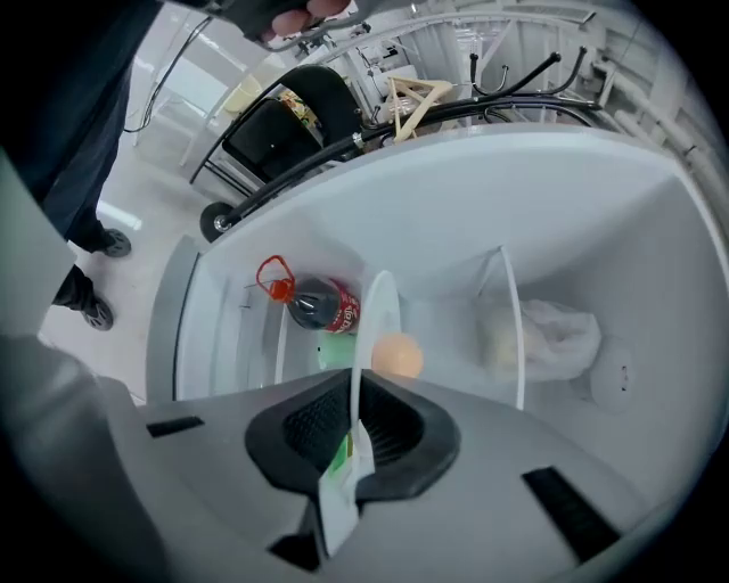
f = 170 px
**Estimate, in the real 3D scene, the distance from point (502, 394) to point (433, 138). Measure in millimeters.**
520

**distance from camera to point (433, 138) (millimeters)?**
109

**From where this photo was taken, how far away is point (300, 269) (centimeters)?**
29.3

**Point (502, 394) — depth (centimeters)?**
31.5

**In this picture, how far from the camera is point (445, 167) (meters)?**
0.108

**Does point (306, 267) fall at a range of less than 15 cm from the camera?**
no

